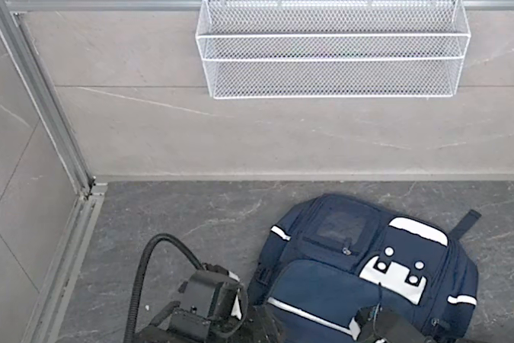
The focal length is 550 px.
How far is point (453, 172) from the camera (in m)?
1.27
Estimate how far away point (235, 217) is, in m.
1.17
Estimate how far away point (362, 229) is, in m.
1.06
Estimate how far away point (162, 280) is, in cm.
106.8
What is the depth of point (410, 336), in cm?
65.4
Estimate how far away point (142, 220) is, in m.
1.16
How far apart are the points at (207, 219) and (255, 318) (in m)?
0.46
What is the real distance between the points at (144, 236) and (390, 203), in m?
0.52
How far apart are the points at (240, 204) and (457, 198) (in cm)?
46.9
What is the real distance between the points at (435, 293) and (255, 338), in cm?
35.2
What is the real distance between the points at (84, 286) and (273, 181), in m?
0.44
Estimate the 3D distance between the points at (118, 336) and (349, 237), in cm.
45.1
